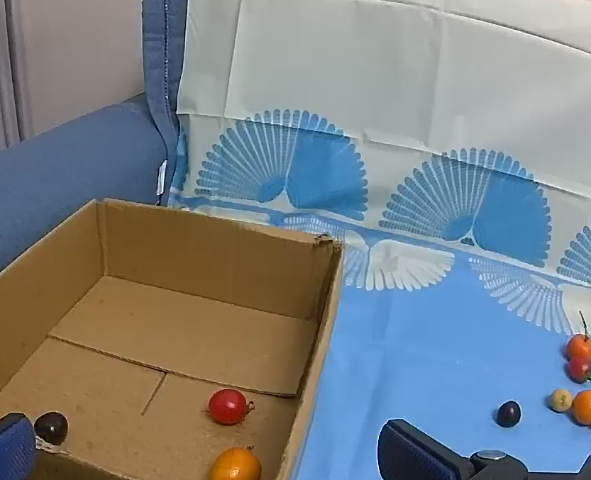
### what is distance of the red tomato at (228, 406) to the camera
Measure in centimeters. Format: JSON
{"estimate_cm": 41.8}

### Is the distance from the camera to the orange kumquat at (235, 471) smaller than the distance from the camera to the patterned cloth at (461, 317)? Format: JSON
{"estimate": true}

### which one is more distant the surface at (303, 333) or the surface at (27, 16)
Format: JSON
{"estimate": "surface at (27, 16)"}

### How far is the red tomato at (228, 406) from the patterned cloth at (461, 317) (centimeters)? Format: JSON
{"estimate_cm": 35.4}

### camera to the surface at (86, 17) distance pls
Measure in centimeters. Format: JSON
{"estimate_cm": 99.3}

### Give the depth of the surface at (276, 365) relative to the camera. Measure in centimeters. Format: JSON
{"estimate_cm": 50.4}

### The surface at (413, 12) is it farther from camera than the surface at (145, 103)? Format: JSON
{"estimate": false}

### What's the distance from my viewpoint to the surface at (11, 44) (centimeters)? Format: JSON
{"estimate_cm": 99.8}

